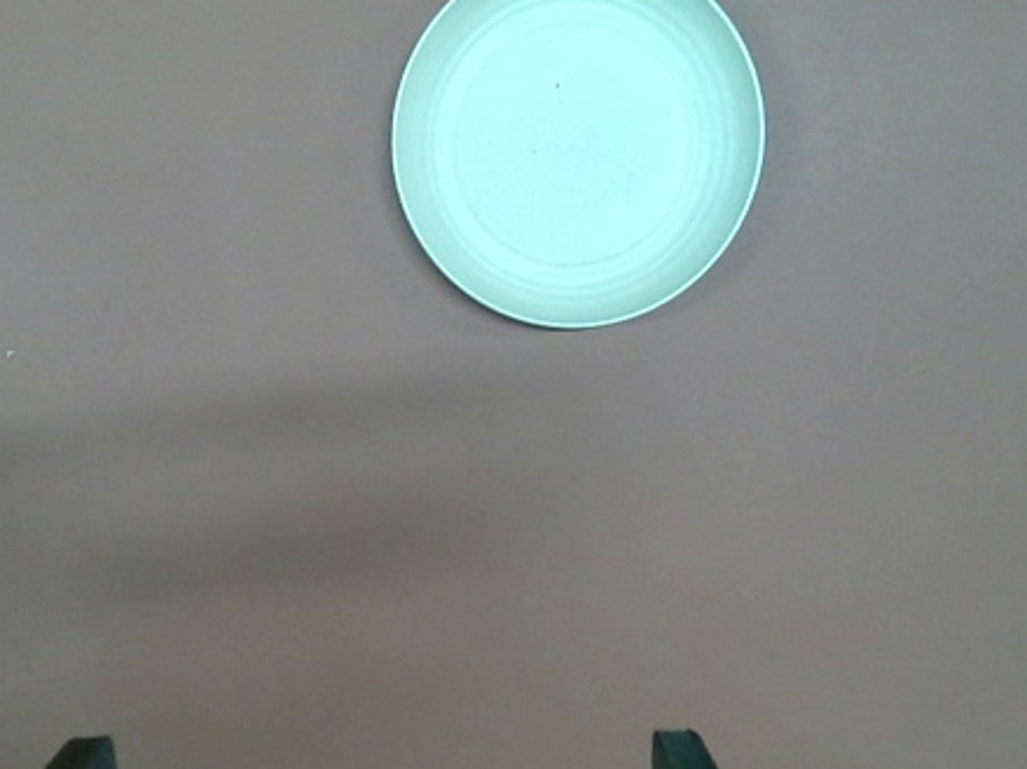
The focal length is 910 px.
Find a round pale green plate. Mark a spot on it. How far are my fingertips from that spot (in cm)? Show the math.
Where the fingertips would meet: at (386, 749), depth ≈ 16.4 cm
Round pale green plate: at (576, 113), depth ≈ 55.9 cm
Forward = object depth − fingertip depth = 55.9 − 16.4 = 39.5 cm
Right of the fingertips ≈ 9.2 cm
Down from the fingertips ≈ -25.0 cm
Distance = √(forward² + right² + down²) = √(39.5² + 9.2² + (-25.0)²) = 47.6 cm
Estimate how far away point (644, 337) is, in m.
0.586
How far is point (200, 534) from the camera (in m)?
0.626
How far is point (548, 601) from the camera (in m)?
0.622
